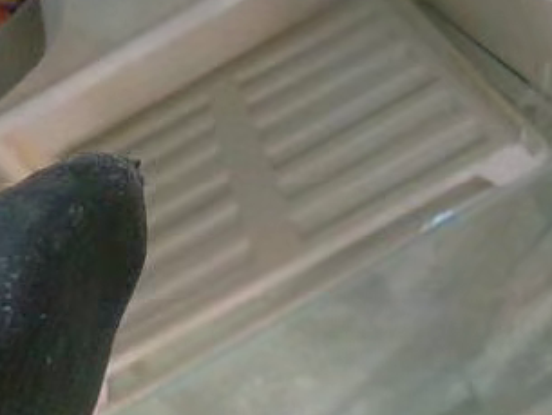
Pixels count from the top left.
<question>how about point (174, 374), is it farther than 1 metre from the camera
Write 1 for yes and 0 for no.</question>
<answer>0</answer>
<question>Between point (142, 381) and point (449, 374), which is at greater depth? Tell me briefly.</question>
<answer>Point (449, 374) is the farther one.</answer>
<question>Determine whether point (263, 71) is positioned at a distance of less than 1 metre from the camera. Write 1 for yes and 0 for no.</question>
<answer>1</answer>
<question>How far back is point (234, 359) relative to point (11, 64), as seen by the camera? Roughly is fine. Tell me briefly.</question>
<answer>0.11 metres, approximately.</answer>
